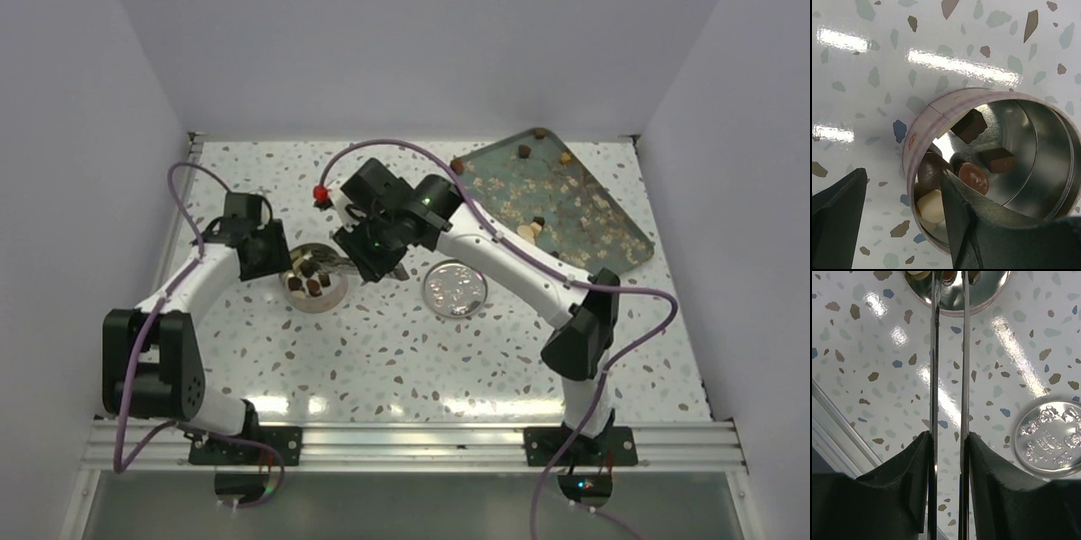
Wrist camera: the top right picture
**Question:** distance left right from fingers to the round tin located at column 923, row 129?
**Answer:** right 15mm

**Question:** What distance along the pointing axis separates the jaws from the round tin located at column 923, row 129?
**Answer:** 32mm

